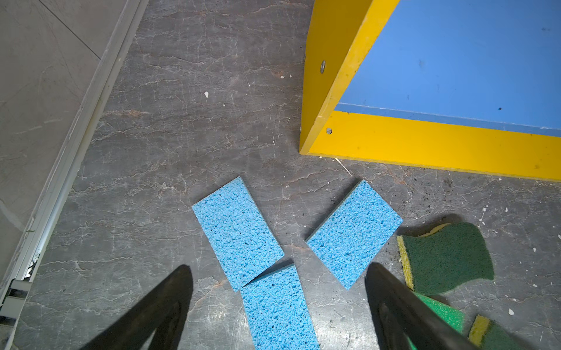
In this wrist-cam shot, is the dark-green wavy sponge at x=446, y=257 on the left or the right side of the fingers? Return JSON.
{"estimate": "right"}
